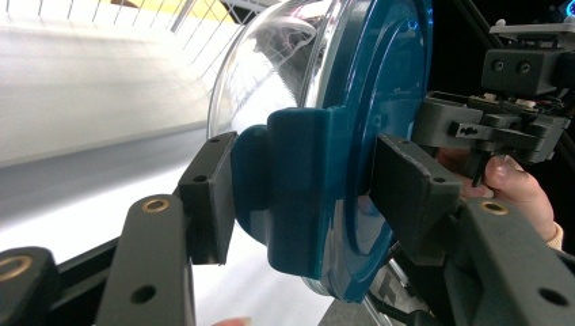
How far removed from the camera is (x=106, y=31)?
34.8cm

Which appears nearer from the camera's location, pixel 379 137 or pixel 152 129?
pixel 379 137

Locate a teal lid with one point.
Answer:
(389,102)

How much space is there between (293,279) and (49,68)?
347mm

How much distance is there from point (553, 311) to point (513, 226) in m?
0.025

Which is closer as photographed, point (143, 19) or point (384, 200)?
point (384, 200)

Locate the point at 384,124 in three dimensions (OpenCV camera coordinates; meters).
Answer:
(0.045, -0.018, 0.136)

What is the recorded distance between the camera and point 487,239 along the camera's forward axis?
0.202 feet

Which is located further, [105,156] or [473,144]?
[105,156]

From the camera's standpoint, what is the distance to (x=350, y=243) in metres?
0.126

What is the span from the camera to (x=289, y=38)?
126 millimetres

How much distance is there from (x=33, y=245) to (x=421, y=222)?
270 millimetres

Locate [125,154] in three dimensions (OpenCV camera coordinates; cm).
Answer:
(-16.7, -0.9, 30.2)

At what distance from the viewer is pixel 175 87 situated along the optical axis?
380 mm

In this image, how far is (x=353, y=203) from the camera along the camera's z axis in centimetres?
11.0

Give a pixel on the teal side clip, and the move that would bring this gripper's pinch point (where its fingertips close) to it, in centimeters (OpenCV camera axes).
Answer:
[299, 184], offset (-0.1, 1.1, -1.3)

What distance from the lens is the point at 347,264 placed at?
0.130m

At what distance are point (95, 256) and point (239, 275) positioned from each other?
274mm

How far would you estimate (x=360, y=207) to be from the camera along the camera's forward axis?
124mm
